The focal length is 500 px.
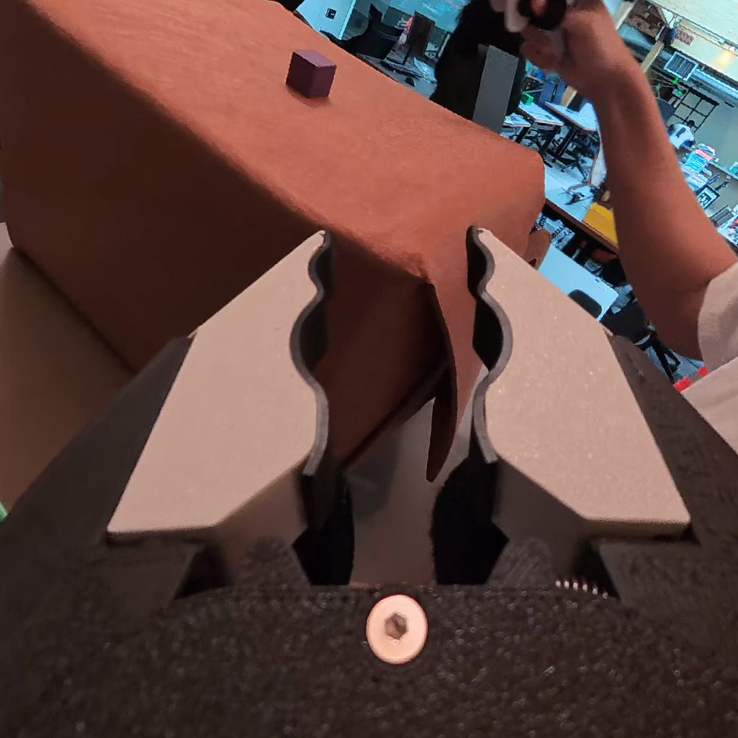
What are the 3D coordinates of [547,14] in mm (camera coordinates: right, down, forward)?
(169, -333, 403)

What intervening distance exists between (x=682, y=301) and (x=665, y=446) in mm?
473

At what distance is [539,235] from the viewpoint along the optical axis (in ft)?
1.51

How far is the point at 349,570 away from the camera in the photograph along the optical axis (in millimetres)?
447

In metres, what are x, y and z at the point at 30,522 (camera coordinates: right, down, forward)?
(-0.041, 0.017, 0.071)

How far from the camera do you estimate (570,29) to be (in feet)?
1.39

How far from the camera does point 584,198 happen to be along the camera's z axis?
11.271 feet

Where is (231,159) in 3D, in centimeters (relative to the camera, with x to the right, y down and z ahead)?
(-7.5, -12.1, 27.4)

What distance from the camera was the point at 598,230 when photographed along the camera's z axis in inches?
114.76

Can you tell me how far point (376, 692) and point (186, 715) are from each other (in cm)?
1.7

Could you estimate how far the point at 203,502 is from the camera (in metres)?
0.07

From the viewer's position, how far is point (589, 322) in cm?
9.4

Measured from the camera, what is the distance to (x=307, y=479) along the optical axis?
2.91 inches

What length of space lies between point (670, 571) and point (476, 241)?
0.08 meters

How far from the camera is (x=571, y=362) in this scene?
86 mm
